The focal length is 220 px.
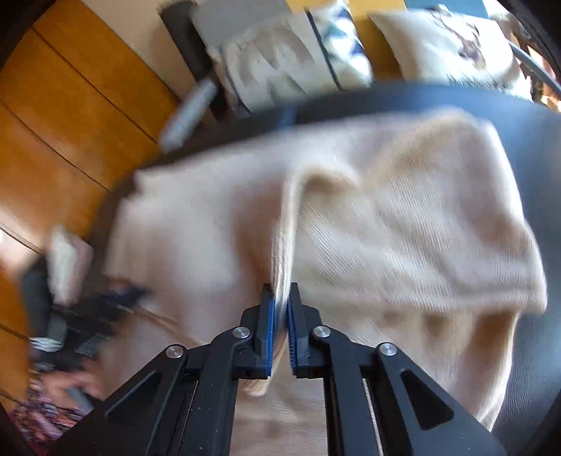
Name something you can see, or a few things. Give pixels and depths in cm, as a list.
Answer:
- sweater [403,228]: 11.1 cm

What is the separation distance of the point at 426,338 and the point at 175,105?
5.144 feet

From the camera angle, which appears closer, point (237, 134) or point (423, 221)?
point (423, 221)

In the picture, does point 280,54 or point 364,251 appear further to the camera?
point 280,54

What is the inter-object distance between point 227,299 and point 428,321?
130 mm

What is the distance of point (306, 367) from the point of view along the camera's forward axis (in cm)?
6.4

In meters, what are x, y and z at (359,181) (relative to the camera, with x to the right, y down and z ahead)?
(0.055, -0.035, 0.133)

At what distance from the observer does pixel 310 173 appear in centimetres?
12.9

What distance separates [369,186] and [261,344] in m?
0.11

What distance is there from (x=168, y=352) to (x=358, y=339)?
0.303ft

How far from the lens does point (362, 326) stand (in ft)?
0.34

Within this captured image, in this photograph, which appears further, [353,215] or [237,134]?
[237,134]

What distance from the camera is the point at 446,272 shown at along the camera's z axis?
0.09 m

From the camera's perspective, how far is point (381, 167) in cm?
12.8

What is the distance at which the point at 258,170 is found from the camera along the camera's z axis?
0.576 feet

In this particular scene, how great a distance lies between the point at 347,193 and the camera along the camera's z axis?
5.22 inches

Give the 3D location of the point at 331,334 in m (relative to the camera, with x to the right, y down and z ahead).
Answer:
(0.021, 0.038, 0.074)

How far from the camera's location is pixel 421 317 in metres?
0.09
